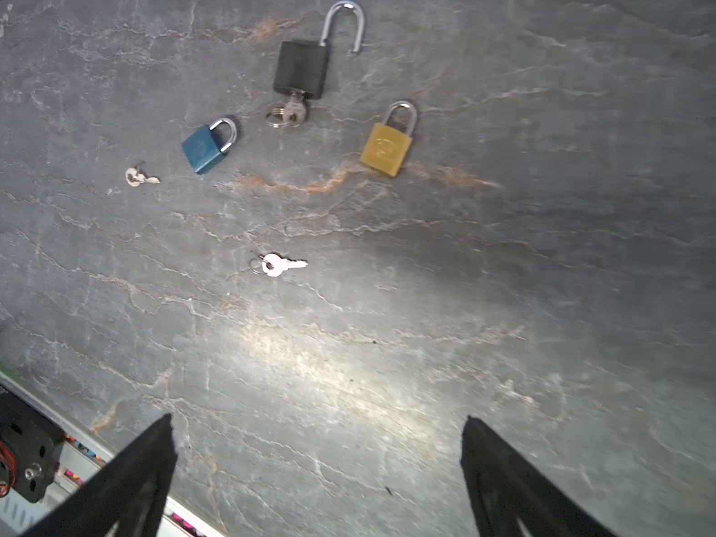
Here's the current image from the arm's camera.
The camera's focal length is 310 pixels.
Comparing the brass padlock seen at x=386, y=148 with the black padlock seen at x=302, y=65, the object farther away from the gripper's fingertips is the black padlock.
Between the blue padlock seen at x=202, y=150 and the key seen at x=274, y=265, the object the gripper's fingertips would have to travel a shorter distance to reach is the key.
